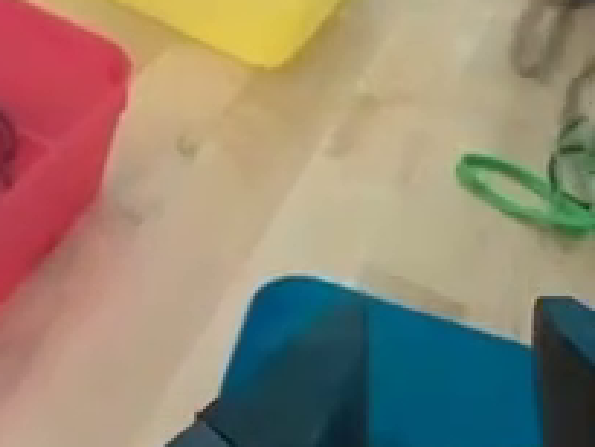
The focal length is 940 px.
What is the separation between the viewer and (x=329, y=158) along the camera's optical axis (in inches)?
17.81

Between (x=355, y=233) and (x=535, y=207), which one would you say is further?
(x=535, y=207)

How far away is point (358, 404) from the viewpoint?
90 mm

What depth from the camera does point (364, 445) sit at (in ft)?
0.310

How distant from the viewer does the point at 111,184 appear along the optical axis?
1.370 ft

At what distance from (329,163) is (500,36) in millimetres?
161

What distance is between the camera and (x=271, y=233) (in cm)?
41.5

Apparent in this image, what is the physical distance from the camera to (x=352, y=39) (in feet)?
1.687

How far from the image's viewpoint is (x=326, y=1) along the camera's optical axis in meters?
0.487

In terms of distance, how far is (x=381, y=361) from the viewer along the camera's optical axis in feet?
1.103

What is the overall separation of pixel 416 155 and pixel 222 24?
11.8cm

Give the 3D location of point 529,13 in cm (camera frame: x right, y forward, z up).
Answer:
(14.2, 56.2, 12.9)

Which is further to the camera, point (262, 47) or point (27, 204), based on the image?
point (262, 47)

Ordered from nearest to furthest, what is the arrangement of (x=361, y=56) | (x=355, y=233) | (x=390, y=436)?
(x=390, y=436) < (x=355, y=233) < (x=361, y=56)

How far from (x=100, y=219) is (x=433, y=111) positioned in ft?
0.602

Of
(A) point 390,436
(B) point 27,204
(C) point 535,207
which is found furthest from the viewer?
(C) point 535,207

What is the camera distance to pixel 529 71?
52.3 cm

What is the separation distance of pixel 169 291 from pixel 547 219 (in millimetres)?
185

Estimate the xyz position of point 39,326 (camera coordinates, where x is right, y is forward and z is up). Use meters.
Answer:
(-0.097, 0.367, -0.039)

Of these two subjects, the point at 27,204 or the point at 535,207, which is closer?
the point at 27,204

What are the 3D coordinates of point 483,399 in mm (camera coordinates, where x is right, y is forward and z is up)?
(68, 339, -63)

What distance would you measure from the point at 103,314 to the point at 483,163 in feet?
0.664

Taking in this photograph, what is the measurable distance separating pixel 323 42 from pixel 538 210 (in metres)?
0.149
